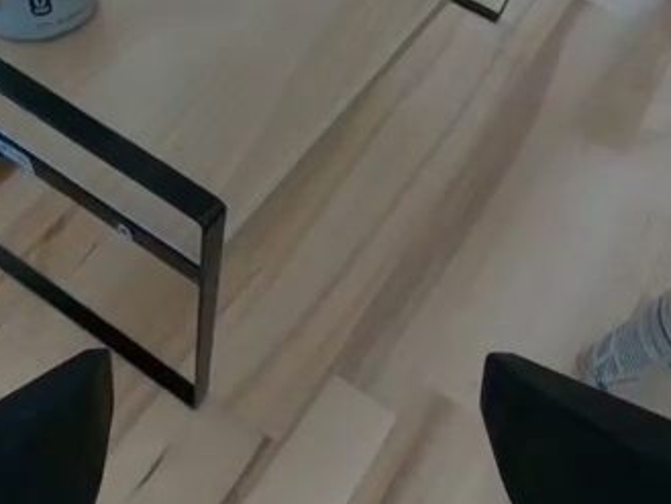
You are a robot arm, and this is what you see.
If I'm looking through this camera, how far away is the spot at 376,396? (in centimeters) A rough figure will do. 37
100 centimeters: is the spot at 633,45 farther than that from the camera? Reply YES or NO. NO
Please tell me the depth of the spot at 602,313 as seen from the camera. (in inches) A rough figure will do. 17
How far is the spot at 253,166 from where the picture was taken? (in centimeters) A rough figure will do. 25
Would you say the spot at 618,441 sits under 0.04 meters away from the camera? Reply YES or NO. NO
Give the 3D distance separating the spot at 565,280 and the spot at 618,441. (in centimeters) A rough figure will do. 38
